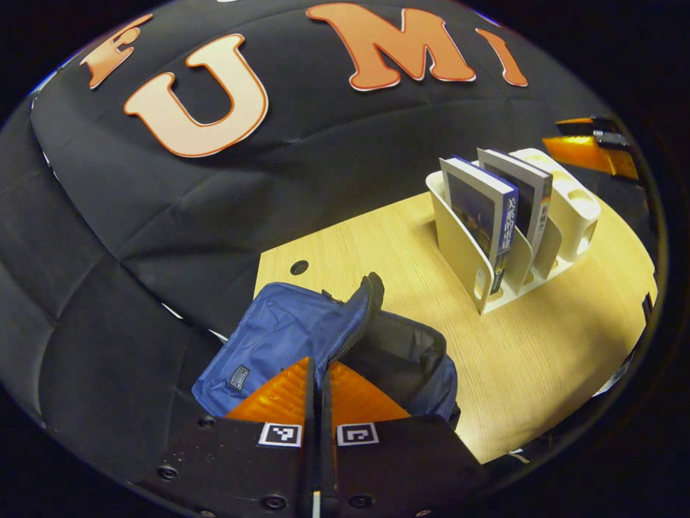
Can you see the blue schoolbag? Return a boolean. True
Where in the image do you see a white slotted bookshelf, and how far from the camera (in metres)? [465, 250], 0.382 m
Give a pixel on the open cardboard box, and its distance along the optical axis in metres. I can't spot any open cardboard box.
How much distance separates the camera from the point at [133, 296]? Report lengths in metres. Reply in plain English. The point at [133, 296] sits about 0.487 m away.
